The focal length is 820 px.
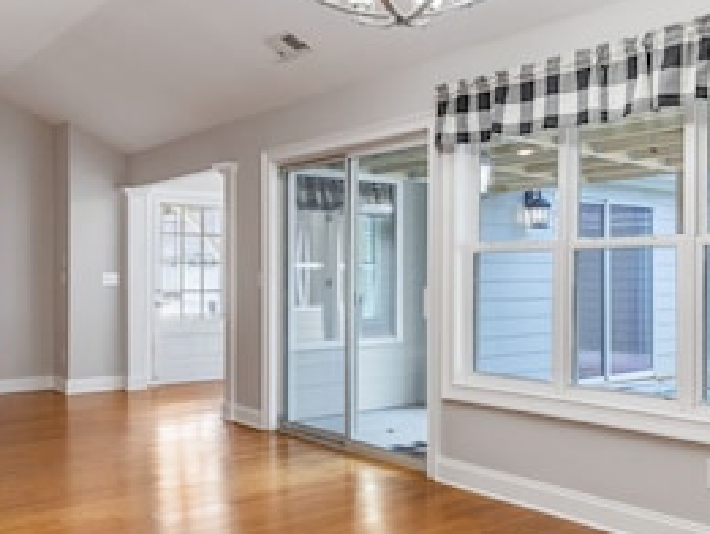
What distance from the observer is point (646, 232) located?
376 centimetres

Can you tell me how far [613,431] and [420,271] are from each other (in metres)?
2.00

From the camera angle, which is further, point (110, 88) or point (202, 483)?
point (110, 88)

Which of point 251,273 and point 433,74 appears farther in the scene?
point 251,273

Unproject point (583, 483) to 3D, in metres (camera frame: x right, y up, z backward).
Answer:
(1.12, -1.06, -3.91)

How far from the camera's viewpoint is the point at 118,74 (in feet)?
22.0

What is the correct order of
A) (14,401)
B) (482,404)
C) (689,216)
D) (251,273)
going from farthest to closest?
(14,401) > (251,273) > (482,404) > (689,216)

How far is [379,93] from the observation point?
5.17 m

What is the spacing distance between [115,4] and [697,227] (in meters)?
3.97

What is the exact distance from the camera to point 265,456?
216 inches

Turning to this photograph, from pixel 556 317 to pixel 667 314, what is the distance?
635 millimetres

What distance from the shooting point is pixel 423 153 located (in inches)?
205

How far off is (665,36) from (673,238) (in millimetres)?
872

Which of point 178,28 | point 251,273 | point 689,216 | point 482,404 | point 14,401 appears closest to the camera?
point 689,216

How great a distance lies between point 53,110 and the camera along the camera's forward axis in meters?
8.19

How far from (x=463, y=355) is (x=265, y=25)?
229 cm

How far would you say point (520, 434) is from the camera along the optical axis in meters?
4.27

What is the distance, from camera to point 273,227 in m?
6.24

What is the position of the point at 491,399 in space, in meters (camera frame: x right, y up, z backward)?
(0.75, -0.72, -4.42)

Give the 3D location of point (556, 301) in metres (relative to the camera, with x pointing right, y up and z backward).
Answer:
(1.05, -0.18, -4.16)

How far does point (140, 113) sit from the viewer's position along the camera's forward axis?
7.34 metres

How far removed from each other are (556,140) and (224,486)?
2.68 meters

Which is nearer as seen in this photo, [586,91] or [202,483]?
[586,91]
